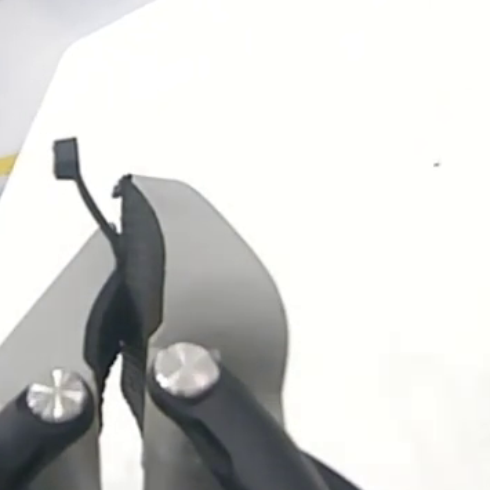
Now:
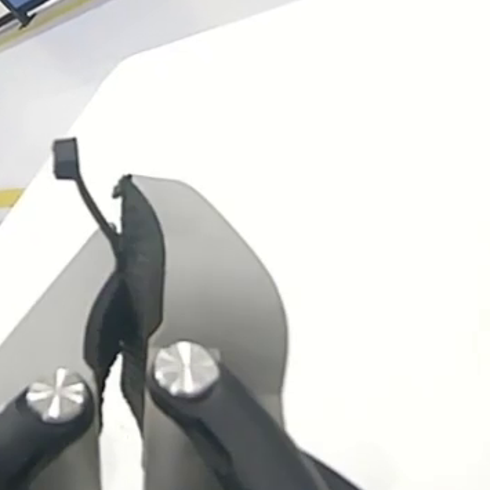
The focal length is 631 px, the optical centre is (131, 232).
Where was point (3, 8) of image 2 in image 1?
out of view
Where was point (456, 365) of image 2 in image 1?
[295, 330]
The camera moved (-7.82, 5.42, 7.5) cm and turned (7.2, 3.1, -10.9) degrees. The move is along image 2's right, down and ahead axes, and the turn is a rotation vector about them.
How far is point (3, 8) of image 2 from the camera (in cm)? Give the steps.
Same point in image 1: out of view, so can't triangulate
Depth ≈ 409.2 cm
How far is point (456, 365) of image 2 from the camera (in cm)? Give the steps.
Same point in image 1: (295, 330)
Lens distortion: small
With the camera's turn undone = (295, 330) rotated by (-7.2, -3.1, 10.9) degrees = (234, 438)
Shift in x = 234 - 456 = -222 px
Pixels from centre = 234 - 131 = 103 px
Depth = (focal length × move right - pixels from centre × move ahead) / shift = (631 × (-7.82) - 103 × 7.5) / (-222) = (-4934.42 - 772.5) / (-222) = -5706.92 / (-222) = 25.7 cm
